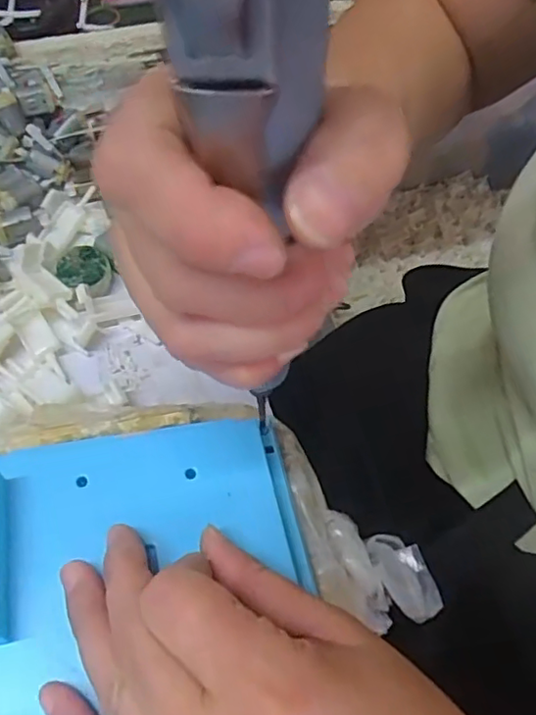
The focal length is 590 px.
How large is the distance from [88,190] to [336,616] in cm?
29.7

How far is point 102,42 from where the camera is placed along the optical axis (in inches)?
17.73

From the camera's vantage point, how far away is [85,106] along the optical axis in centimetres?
41.9

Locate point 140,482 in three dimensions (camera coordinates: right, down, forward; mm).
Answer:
(-53, 51, 236)

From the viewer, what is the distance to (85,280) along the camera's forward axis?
1.084 feet

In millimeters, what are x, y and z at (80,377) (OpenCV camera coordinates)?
(-104, 11, 313)

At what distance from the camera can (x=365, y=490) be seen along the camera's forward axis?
378 millimetres

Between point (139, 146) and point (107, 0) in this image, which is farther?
point (107, 0)

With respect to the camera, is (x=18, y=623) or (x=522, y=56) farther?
(x=522, y=56)

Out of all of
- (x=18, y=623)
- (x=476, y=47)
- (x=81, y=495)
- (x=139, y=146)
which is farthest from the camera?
(x=476, y=47)

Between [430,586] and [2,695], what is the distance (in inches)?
6.47

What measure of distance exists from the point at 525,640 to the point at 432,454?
0.117 meters

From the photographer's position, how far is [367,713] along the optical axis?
0.519 ft

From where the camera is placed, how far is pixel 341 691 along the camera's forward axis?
0.517ft

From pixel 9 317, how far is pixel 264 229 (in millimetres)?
228

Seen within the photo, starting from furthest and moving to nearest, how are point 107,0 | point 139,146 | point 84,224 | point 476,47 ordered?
1. point 107,0
2. point 84,224
3. point 476,47
4. point 139,146

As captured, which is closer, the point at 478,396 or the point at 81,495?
the point at 81,495

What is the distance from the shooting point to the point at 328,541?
25.7 centimetres

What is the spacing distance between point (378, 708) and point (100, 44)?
0.474 metres

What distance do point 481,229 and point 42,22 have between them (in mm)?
829

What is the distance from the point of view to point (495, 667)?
370 millimetres

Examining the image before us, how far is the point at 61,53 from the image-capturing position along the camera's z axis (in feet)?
1.432

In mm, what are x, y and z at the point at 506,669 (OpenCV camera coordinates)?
(135, 182, 370)
